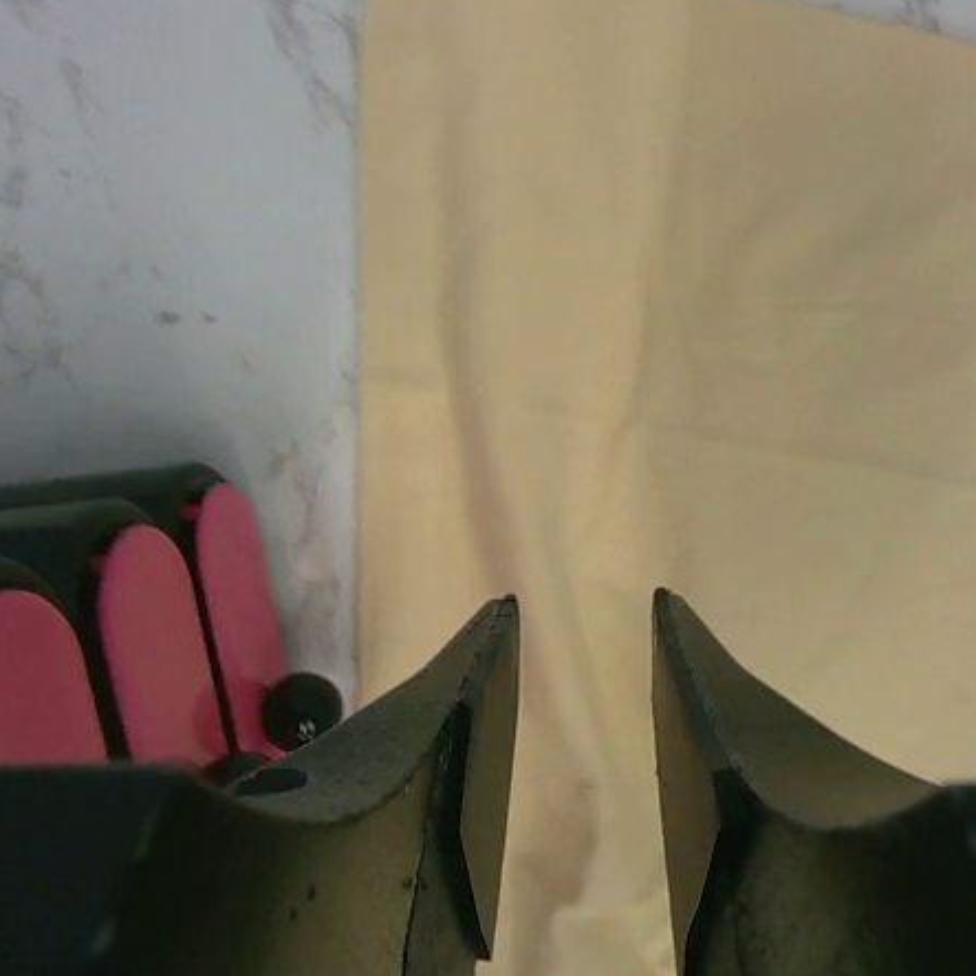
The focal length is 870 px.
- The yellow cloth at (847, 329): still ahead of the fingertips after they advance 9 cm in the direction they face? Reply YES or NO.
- YES.
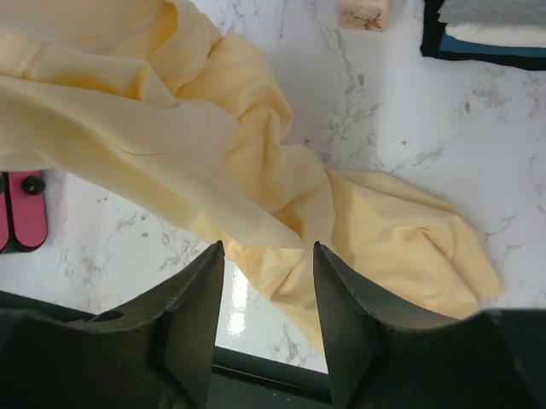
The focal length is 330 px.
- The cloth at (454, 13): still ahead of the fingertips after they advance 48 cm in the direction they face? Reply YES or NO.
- NO.
